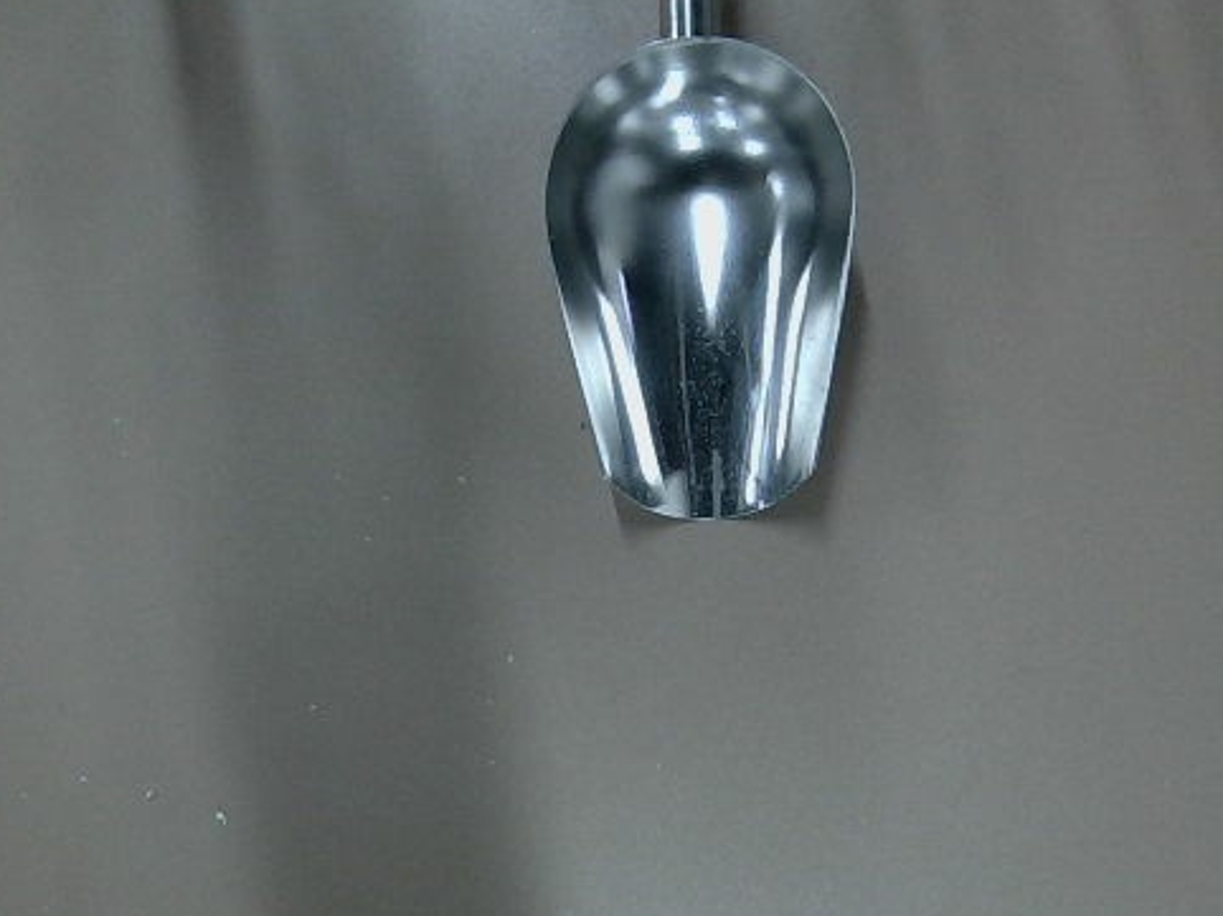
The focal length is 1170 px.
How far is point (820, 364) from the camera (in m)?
0.371
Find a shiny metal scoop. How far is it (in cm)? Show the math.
Location: (699, 171)
Edges: (549, 224), (851, 224)
Apparent size = 851 - 549 = 302 px
Actual size ≈ 9.4 cm
Distance = focal length * actual size / apparent size = 1170 * 9.4 / 302 = 36.4 cm
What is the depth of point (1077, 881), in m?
0.380
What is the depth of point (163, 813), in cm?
40.6
